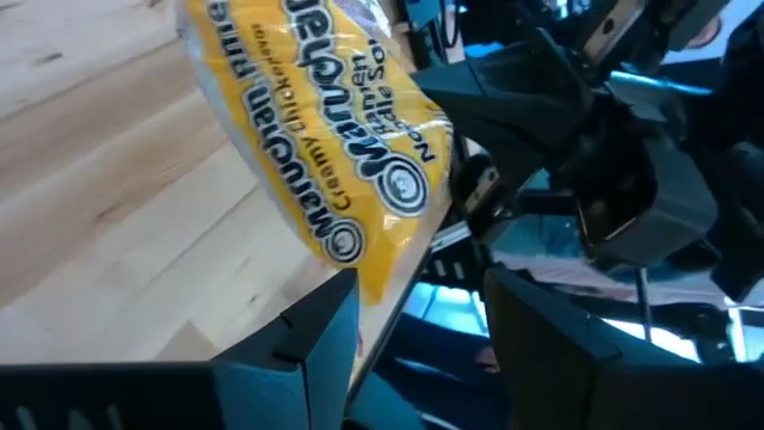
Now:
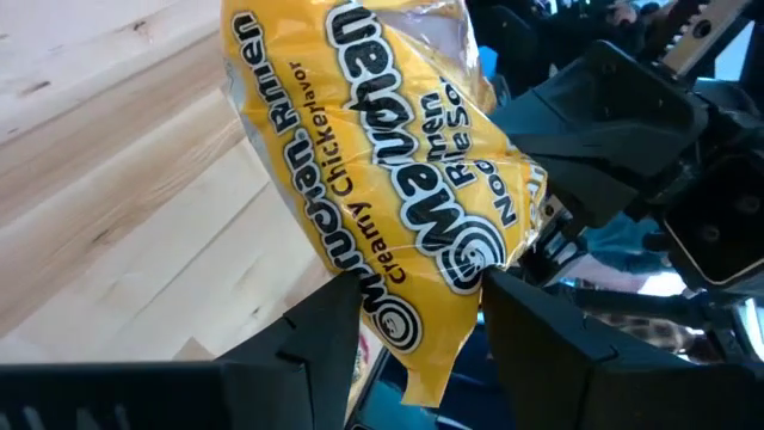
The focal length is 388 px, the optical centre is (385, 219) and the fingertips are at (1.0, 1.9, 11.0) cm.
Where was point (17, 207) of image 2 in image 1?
[25, 178]
